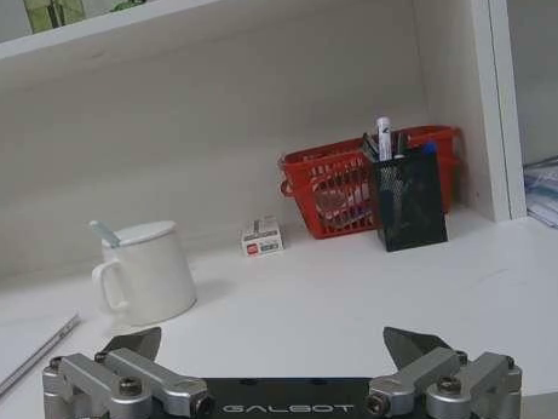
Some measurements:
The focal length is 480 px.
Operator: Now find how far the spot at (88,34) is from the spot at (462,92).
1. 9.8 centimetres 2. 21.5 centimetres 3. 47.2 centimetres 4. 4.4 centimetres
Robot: 3
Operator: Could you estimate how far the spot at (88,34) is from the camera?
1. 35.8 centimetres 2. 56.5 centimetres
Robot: 2
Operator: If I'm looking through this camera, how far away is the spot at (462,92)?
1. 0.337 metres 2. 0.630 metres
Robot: 2
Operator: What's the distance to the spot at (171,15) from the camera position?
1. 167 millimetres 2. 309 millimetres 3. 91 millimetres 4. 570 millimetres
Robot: 4
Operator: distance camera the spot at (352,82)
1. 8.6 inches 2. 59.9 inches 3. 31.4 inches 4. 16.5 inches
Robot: 3
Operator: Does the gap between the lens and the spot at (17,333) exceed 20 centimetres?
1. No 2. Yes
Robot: 2
